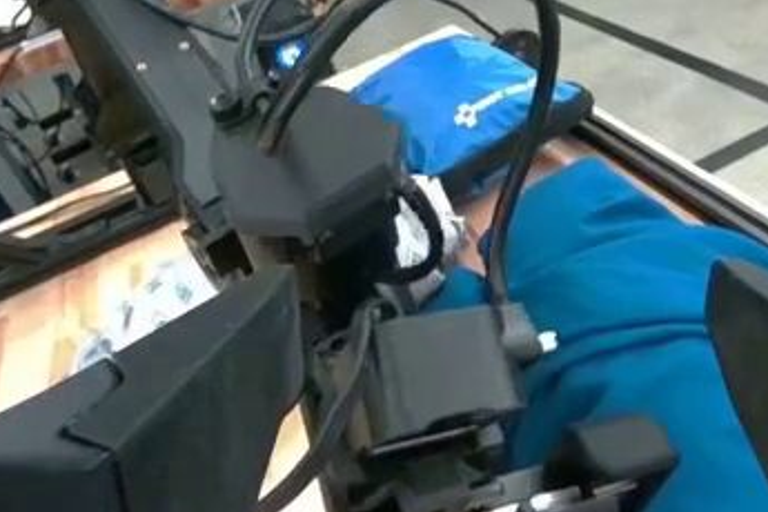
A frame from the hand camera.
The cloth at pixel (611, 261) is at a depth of 15.7 in.
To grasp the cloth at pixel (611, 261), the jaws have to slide right.
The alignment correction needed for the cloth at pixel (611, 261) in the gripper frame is 3.0 in right and 4.9 in down.
